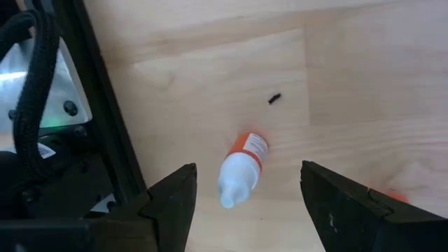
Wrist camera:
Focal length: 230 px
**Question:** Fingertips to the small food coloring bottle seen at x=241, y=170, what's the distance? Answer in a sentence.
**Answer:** The straight-line distance between the gripper tips and the small food coloring bottle seen at x=241, y=170 is 0.003 metres.

